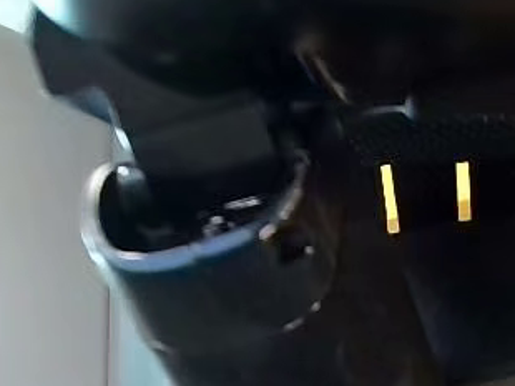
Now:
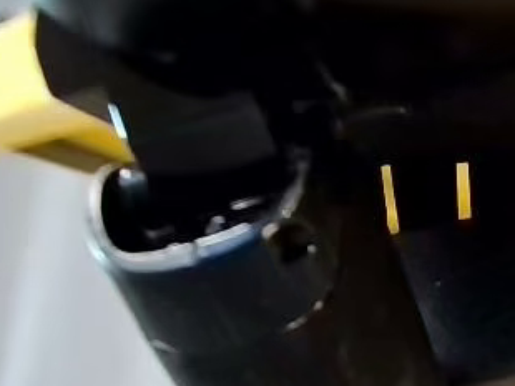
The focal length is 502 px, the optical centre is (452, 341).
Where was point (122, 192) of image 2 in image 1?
on the gripper
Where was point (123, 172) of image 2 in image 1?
on the gripper
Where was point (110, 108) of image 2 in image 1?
on the gripper
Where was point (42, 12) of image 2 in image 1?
on the gripper
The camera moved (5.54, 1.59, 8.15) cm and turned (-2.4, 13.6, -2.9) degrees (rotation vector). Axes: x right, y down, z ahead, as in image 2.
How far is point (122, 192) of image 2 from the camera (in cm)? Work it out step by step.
In image 1: it moves with the camera, so can't triangulate
Depth ≈ 5.9 cm
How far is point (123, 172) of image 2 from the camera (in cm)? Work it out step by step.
In image 1: it moves with the camera, so can't triangulate
Depth ≈ 6.0 cm
